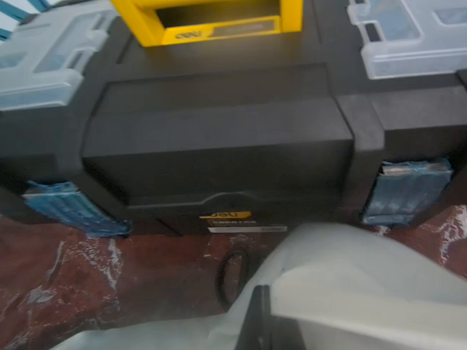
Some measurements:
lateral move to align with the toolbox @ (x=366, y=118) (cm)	right: 5.5
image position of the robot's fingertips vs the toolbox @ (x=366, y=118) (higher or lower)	lower
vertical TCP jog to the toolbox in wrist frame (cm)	up: 4.7
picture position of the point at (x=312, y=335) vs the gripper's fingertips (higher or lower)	lower
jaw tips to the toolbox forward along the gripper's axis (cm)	6.7
